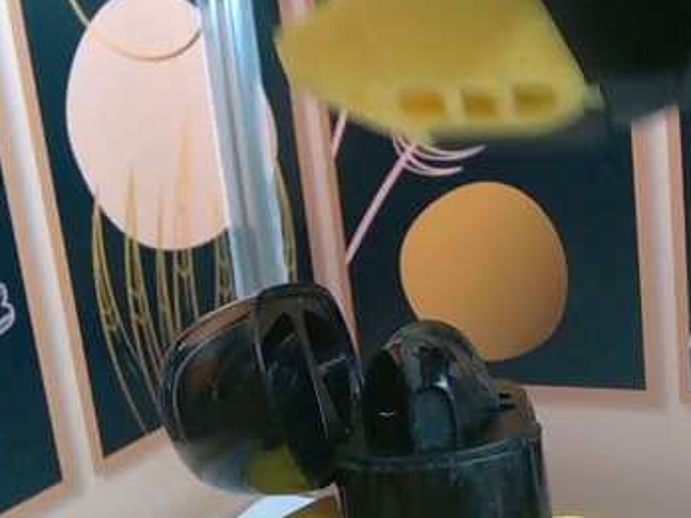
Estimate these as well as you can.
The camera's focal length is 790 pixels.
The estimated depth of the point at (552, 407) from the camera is 75.7 cm.
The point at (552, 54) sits 15.7 cm from the camera.
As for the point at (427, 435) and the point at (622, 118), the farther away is the point at (622, 118).
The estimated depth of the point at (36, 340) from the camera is 66.8 cm.
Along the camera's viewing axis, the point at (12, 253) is 65.1 cm out.
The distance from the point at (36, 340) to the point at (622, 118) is 59.9 cm.
